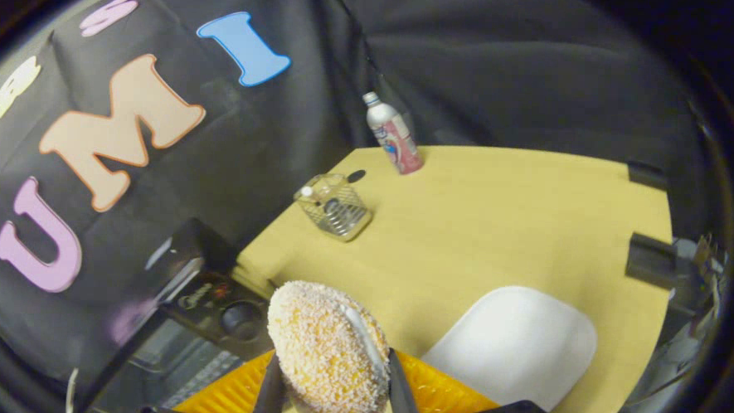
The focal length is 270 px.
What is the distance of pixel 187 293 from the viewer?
150 mm

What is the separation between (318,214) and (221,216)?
1.096 feet

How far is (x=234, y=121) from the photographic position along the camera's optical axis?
58.6 centimetres

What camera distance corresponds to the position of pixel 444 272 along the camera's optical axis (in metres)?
0.308

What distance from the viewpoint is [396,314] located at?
0.921 ft

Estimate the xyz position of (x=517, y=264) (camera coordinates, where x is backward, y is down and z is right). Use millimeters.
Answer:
(-273, 67, 175)

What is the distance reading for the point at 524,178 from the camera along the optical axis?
1.303 ft

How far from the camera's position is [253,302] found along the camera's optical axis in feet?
0.586

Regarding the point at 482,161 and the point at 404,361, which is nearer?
the point at 404,361

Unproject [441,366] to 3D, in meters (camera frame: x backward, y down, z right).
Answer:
(-0.202, 0.163, 0.074)

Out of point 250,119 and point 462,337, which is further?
point 250,119

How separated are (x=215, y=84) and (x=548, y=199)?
2.418ft

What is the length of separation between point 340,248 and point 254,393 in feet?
1.187

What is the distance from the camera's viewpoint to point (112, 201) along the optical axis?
0.415 m

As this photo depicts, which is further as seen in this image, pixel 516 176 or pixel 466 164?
pixel 466 164

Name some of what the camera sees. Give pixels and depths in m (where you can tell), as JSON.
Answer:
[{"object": "sugared doughnut", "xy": [327, 354], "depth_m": 0.092}, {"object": "table", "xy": [507, 216], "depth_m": 0.345}, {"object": "toaster oven", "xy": [175, 340]}]

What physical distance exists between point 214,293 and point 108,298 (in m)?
0.604

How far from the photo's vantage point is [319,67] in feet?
2.286
